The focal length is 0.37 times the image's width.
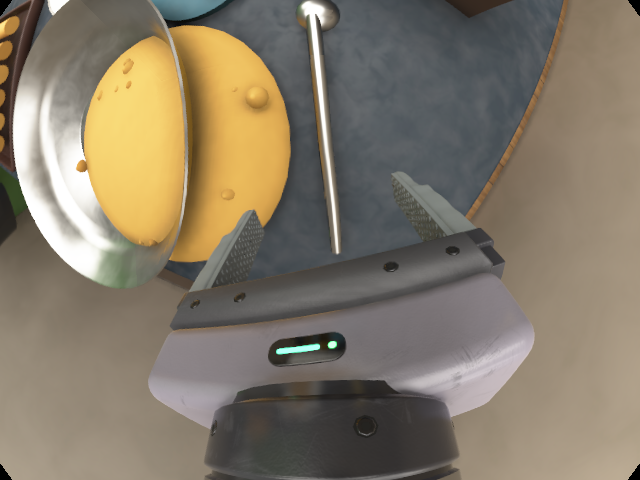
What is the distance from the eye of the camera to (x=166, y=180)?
239 mm

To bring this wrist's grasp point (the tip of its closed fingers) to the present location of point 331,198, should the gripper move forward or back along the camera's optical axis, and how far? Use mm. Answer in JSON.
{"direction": "forward", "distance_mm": 134}

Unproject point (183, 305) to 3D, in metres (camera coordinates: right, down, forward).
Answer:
(-0.054, 0.026, 0.079)

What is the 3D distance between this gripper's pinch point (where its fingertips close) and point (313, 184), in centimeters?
16.0

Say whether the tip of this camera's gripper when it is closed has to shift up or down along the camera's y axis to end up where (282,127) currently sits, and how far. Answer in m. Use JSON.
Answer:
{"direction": "up", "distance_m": 0.110}

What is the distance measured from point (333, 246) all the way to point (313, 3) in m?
0.354

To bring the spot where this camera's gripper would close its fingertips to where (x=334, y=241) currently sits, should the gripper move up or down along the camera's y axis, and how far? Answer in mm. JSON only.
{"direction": "down", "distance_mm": 31}

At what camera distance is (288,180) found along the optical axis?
0.331 metres

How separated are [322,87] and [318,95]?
1.2cm

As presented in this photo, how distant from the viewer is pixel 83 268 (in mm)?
288

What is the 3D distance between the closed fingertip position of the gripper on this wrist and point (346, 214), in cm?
18.1

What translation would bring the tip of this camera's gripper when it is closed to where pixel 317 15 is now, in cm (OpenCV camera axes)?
(-0.7, -24.6, 1.1)

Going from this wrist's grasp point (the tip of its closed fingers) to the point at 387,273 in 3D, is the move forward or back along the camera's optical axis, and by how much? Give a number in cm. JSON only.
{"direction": "back", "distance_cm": 11.7}

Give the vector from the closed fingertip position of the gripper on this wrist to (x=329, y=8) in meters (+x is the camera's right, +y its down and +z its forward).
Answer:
(0.008, -0.259, 0.007)

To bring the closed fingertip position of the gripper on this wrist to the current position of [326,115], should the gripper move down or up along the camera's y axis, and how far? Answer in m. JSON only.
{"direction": "up", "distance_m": 0.125}

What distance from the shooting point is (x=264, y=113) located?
9.48 inches

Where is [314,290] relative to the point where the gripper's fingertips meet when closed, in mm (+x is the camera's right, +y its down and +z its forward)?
(-5, 43, -115)

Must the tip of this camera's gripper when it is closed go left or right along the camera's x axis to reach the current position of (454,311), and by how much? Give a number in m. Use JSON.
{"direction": "right", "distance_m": 0.028}

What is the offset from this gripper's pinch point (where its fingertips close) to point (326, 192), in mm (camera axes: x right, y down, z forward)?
(5, -36, 132)
